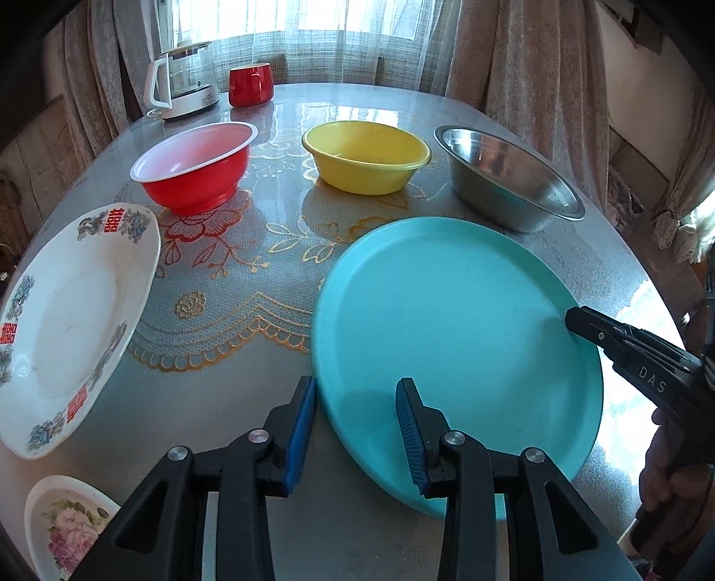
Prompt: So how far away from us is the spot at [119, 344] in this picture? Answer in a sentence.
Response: I'd say 9.2 centimeters.

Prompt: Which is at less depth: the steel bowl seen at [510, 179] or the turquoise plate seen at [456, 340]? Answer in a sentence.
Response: The turquoise plate is closest.

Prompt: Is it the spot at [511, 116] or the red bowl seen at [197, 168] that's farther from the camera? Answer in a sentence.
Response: The farther one is the spot at [511, 116].

